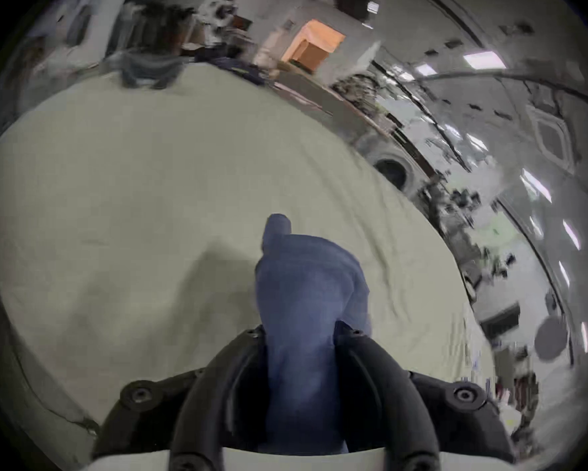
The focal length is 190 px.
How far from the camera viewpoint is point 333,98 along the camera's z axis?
2.568ft

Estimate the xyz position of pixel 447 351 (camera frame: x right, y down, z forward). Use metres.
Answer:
(0.416, 0.317, 0.338)

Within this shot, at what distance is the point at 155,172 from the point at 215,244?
0.452 ft

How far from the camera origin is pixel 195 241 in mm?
196

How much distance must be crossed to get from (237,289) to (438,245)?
34.63 inches

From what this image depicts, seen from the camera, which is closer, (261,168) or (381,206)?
(261,168)

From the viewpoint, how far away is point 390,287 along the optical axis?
0.34m

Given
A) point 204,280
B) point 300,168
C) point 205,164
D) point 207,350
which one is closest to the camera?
point 207,350

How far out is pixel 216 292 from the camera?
180mm

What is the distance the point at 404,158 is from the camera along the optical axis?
1.29m

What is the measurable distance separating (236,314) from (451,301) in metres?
0.71

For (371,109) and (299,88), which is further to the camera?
(371,109)

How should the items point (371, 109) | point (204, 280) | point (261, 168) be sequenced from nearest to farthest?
point (204, 280)
point (261, 168)
point (371, 109)

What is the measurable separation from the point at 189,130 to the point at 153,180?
0.477 feet

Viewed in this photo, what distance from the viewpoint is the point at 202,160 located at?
0.26 metres

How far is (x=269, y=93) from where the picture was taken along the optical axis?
0.66 metres

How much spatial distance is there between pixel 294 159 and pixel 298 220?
0.18m

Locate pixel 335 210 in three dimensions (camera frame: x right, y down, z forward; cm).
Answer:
(8.3, -5.1, 37.3)

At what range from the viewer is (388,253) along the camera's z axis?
39.9 cm

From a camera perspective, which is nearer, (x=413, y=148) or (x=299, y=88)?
(x=299, y=88)

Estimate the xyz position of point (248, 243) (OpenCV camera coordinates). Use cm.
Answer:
(-5.6, 1.0, 23.0)

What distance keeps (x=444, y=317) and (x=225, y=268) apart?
59.7 centimetres

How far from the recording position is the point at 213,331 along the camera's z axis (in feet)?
0.52
